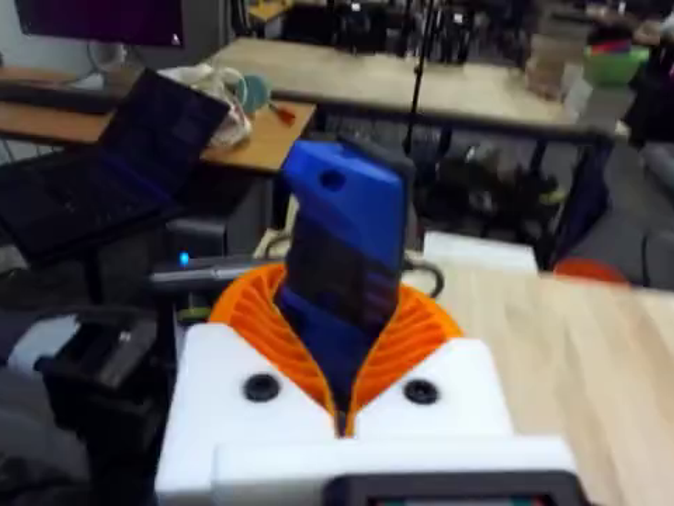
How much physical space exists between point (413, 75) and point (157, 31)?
42.09 inches

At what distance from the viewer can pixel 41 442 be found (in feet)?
1.246

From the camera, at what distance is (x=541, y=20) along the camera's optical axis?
230.2 centimetres

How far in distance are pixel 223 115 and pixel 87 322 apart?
0.600 metres

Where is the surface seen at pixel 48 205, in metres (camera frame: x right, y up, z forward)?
(-0.481, 0.079, 0.847)

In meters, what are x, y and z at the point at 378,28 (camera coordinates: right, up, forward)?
(0.202, 1.100, 2.506)

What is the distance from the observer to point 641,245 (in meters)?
1.721

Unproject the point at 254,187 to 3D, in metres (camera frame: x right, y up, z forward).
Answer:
(-0.264, 0.210, 1.639)

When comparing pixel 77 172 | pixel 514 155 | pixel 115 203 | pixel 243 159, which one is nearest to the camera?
pixel 115 203

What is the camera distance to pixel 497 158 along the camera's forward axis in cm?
281.7

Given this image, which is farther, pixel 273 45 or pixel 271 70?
pixel 273 45

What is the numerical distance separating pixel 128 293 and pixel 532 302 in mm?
1560

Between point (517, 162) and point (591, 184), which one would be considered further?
point (517, 162)

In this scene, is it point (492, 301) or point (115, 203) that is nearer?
point (492, 301)

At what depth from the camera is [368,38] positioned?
8.236 ft

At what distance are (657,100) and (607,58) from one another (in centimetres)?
237.7

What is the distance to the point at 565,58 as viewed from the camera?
89.25 inches

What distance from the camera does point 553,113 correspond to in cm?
208.8

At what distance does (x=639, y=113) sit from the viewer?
156.09 inches

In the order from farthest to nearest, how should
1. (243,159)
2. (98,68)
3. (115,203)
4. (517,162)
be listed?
1. (517,162)
2. (98,68)
3. (243,159)
4. (115,203)

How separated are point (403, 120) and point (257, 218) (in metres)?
0.662

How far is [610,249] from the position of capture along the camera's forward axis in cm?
168.2

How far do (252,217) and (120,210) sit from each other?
2.706 feet
